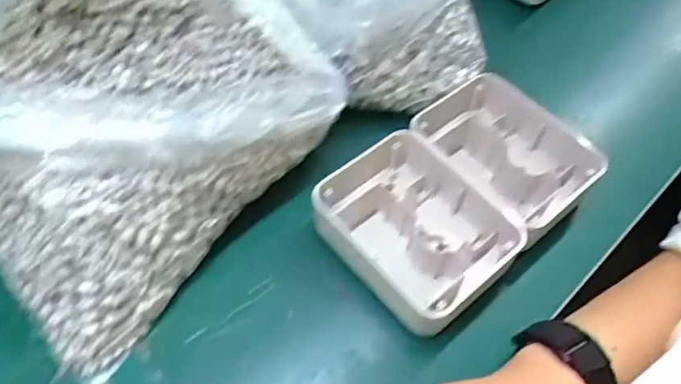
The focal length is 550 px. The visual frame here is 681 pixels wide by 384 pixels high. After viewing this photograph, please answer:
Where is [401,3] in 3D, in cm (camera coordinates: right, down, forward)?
(4.7, -14.5, 42.7)

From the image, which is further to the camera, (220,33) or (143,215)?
(220,33)

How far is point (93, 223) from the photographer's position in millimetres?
332

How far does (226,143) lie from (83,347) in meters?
0.155

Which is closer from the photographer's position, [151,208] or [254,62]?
[151,208]

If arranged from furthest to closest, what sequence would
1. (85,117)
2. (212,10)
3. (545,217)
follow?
(212,10) > (545,217) > (85,117)

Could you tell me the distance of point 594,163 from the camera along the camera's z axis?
421 mm

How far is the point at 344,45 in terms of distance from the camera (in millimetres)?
424

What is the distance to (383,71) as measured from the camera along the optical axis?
444 millimetres

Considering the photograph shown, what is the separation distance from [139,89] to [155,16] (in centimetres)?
6.6

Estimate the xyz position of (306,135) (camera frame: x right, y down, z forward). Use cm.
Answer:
(-2.5, -4.0, 39.8)

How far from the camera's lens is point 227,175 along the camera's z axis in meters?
0.367

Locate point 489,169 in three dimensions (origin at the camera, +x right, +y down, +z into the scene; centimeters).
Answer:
(12.1, -1.8, 45.2)

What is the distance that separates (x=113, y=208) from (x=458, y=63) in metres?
0.298

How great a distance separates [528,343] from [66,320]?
11.19 inches

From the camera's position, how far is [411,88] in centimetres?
46.0

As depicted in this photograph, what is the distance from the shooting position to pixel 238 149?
36.0cm

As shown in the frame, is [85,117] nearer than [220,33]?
Yes

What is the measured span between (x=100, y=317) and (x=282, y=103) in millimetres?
179

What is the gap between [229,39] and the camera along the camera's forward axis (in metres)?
0.416

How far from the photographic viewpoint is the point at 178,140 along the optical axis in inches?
13.24

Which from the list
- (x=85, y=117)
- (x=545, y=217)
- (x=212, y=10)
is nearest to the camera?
(x=85, y=117)
